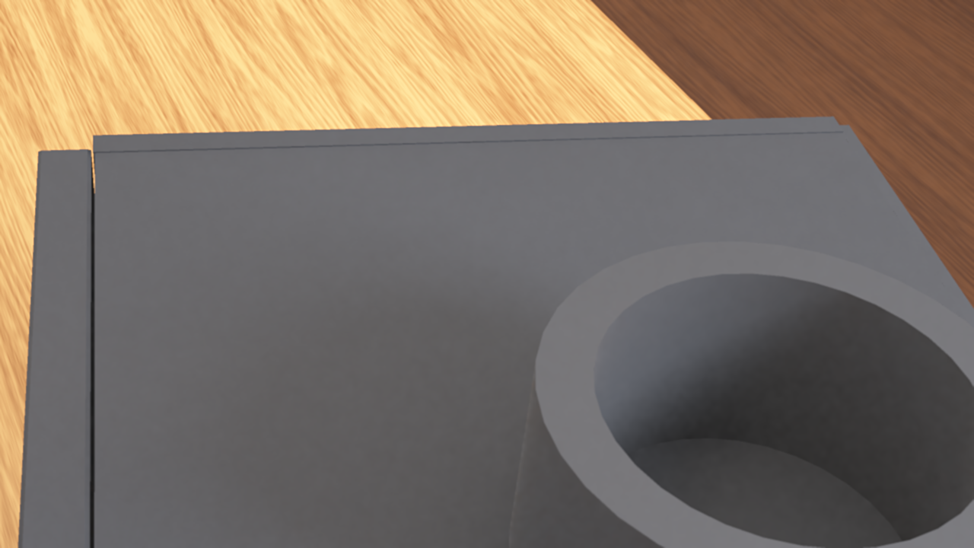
Using depth, how far is point x=417, y=104 from point x=93, y=218, in cm? Digits only.
34.9
Could you work out the distance between point x=716, y=116 and point x=660, y=444, in cm? Digits only.
205.6
What's the distance to point x=716, y=116 from the camera position, in cm? Digits only.
236.3
What's the range from the camera to point x=660, y=444, in cm? Digits only.
35.0
At what distance from the camera does point x=93, y=227 appear, in cm? Digits only.
41.4
Please compute the straight-line distance between point x=627, y=62 and point x=326, y=443. I need it in cm. Digits only.
49.9
